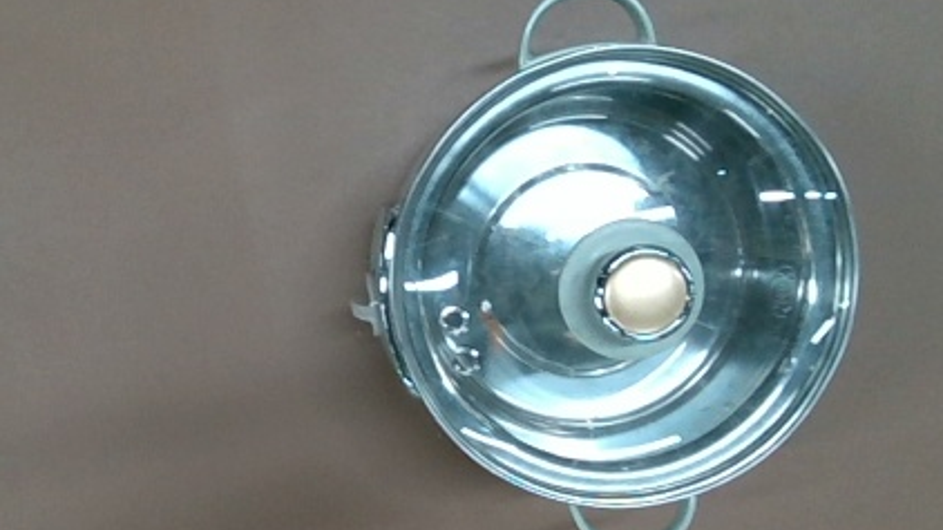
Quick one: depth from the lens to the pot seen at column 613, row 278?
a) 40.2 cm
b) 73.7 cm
a
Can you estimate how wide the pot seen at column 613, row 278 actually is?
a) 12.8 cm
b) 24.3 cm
b
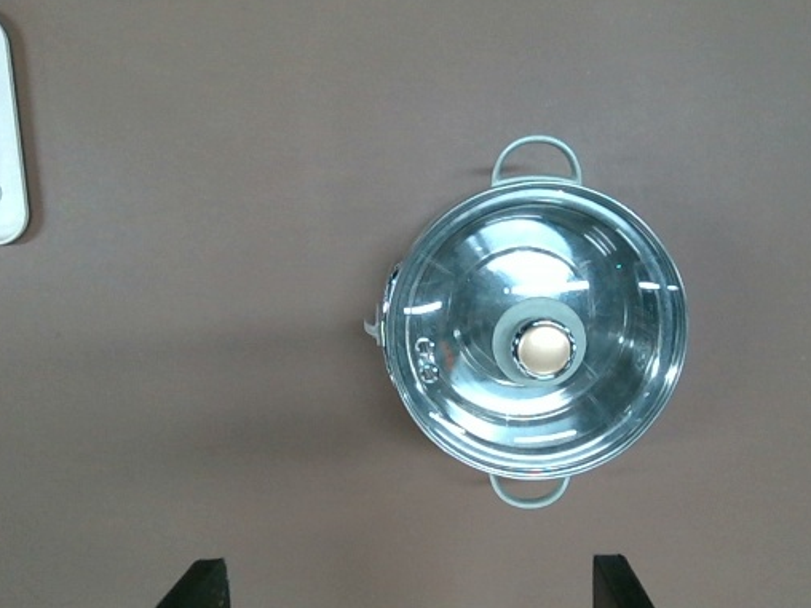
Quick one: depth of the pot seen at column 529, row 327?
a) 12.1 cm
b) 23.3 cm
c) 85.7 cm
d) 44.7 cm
d
